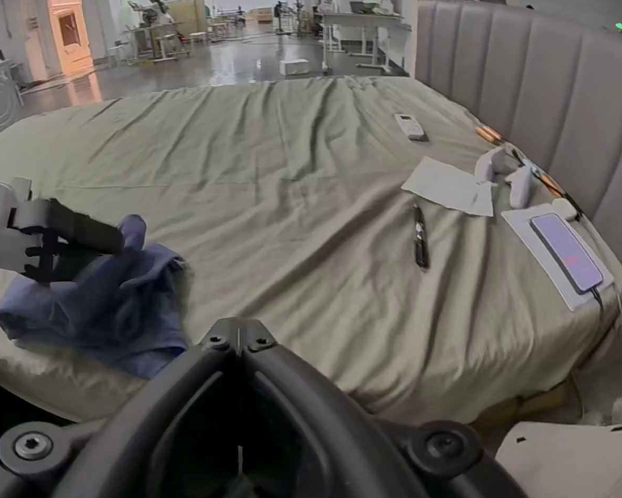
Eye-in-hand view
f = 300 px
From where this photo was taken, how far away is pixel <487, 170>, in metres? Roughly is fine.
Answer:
0.53
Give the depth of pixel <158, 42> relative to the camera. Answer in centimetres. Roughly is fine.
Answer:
448
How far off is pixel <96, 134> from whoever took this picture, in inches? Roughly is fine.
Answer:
26
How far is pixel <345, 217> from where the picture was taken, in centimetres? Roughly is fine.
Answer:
45
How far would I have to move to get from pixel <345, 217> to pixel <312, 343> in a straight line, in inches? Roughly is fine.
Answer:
8
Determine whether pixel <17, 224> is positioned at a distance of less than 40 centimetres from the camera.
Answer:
Yes.
